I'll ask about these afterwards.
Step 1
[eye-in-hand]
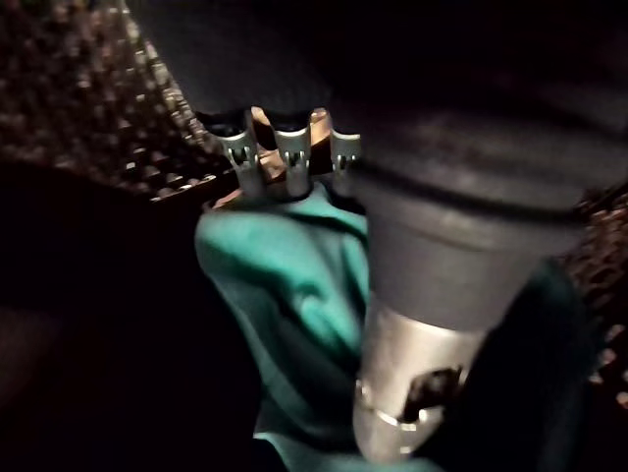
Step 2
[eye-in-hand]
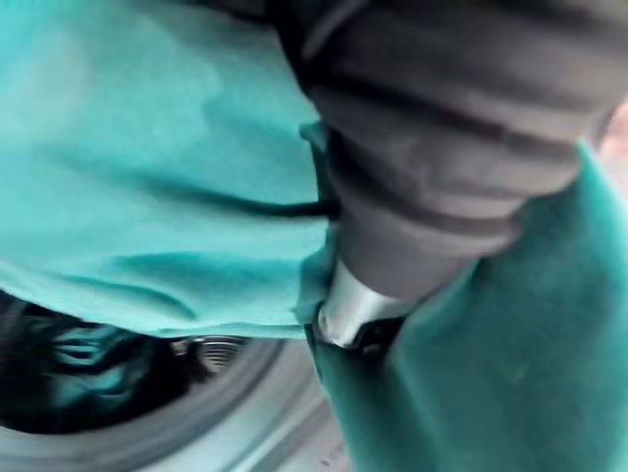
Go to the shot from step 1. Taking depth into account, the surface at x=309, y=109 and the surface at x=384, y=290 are 0.04 m apart.
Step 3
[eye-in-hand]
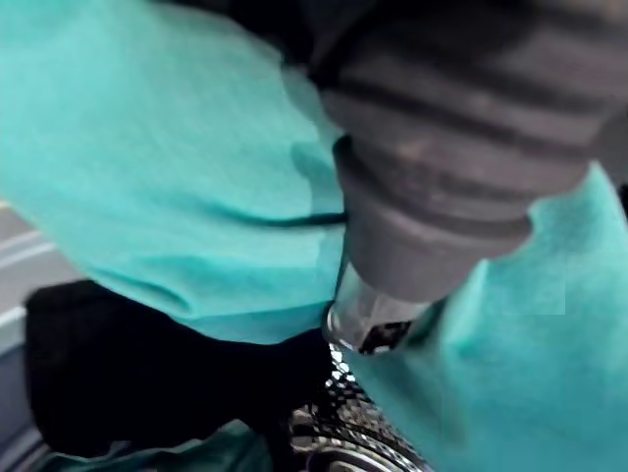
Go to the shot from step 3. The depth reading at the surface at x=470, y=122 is 0.06 m.
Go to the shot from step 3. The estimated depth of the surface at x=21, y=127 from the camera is 0.09 m.
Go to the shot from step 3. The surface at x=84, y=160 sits 0.09 m from the camera.
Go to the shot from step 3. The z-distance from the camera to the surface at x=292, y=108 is 0.09 m.
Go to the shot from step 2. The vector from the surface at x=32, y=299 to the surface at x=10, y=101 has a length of 0.07 m.
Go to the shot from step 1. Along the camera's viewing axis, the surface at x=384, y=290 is 0.07 m out.
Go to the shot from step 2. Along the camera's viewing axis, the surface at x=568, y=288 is 0.08 m out.
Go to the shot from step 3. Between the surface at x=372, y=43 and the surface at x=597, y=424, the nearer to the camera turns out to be the surface at x=372, y=43.
